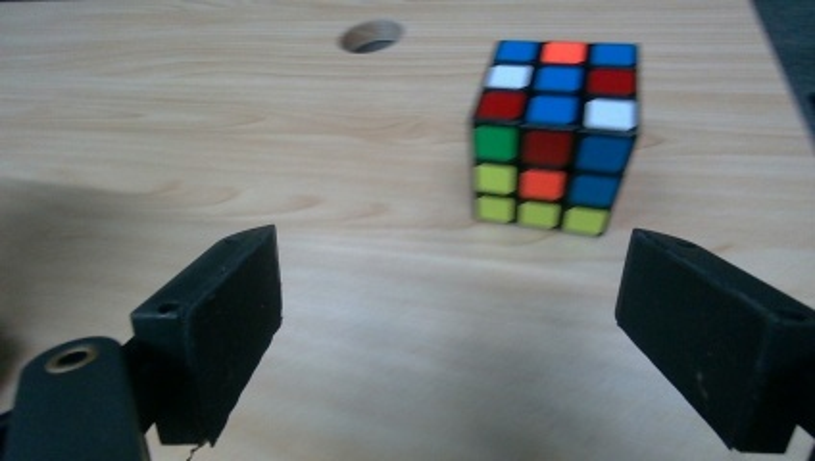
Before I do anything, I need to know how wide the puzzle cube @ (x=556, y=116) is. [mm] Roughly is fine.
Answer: 53
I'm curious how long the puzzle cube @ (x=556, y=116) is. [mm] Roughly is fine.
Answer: 75
